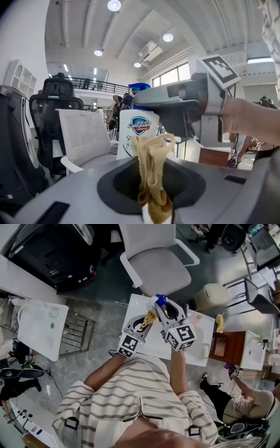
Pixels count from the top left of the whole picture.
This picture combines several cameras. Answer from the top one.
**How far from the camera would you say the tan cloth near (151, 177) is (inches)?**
2.9 inches, roughly.

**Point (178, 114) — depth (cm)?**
It's 13.6 centimeters away.

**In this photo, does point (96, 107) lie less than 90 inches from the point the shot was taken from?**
No.

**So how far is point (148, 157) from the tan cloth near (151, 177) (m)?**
Roughly 0.026 meters.

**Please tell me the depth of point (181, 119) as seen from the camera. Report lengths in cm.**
Roughly 13.8 centimeters.

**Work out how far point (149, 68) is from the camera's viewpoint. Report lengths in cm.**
565.3 centimeters.

